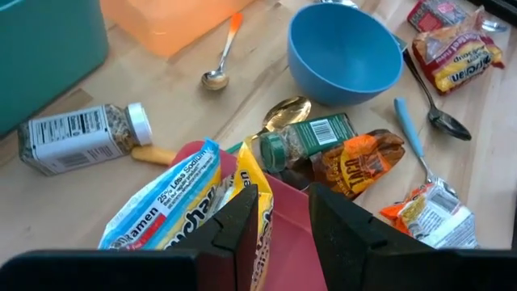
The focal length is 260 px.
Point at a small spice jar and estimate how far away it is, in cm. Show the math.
Location: (70, 141)
Edge pixels: (78, 111), (89, 164)
Apparent span = sqrt((89 - 78)**2 + (164 - 111)**2) = 54 px
Actual span ~ 5.4 cm
Depth = focal length * actual span / apparent span = 260 * 5.4 / 54 = 26.0 cm
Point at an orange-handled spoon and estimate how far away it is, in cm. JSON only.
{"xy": [214, 79], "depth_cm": 32.9}
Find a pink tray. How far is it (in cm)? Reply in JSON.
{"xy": [295, 274], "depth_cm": 26.2}
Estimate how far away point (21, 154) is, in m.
0.228
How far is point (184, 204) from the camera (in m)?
0.171
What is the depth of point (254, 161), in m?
0.181
